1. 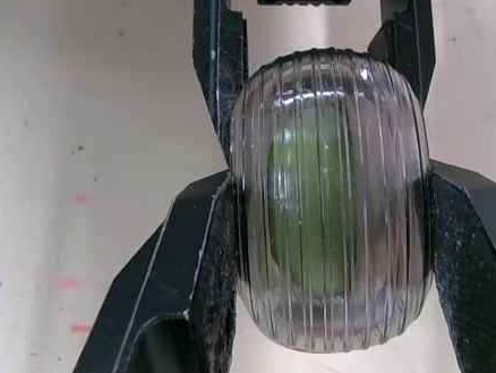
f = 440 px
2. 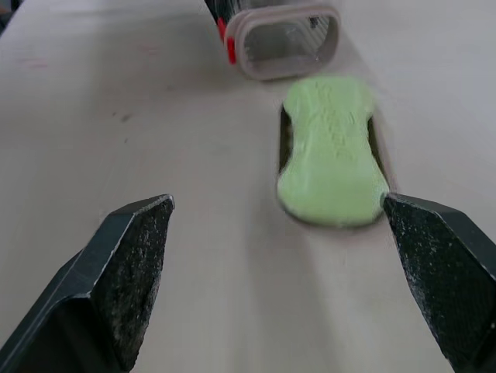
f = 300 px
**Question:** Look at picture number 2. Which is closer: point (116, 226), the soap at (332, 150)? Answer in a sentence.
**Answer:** Of point (116, 226) and the soap at (332, 150), the one in front from the camera's view is point (116, 226).

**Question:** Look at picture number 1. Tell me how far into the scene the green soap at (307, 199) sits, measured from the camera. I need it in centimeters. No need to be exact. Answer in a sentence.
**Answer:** The distance from the camera to the green soap at (307, 199) comes out to 9 cm.

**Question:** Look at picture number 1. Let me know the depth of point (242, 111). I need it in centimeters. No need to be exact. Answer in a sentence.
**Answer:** The distance from the camera to point (242, 111) comes out to 10 cm.

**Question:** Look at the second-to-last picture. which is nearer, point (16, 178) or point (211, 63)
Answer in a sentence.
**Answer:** Between point (16, 178) and point (211, 63), the one closer to the camera is point (211, 63).

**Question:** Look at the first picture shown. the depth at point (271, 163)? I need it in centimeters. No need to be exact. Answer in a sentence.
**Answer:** The distance from the camera to point (271, 163) comes out to 9 cm.

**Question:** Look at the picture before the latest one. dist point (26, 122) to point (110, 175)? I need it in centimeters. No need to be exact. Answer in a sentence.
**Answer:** The estimated distance from point (110, 175) to point (26, 122) is 5 cm.

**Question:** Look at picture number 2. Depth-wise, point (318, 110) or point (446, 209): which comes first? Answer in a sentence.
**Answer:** Of point (318, 110) and point (446, 209), nearest the camera position is point (446, 209).

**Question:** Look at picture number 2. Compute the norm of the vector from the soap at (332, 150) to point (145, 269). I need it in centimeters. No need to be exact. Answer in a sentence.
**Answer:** Taking depth into account, the soap at (332, 150) and point (145, 269) are 11 cm apart.

